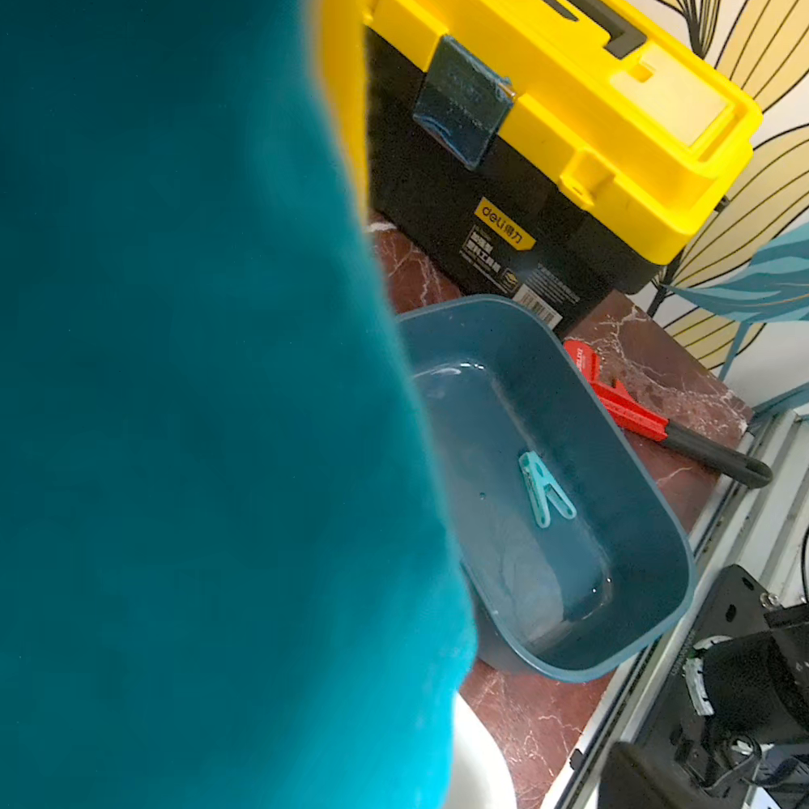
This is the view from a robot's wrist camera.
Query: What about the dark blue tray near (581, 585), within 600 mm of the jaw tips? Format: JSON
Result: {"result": true}
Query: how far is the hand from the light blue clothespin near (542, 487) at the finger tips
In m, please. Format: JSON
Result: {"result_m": 0.36}
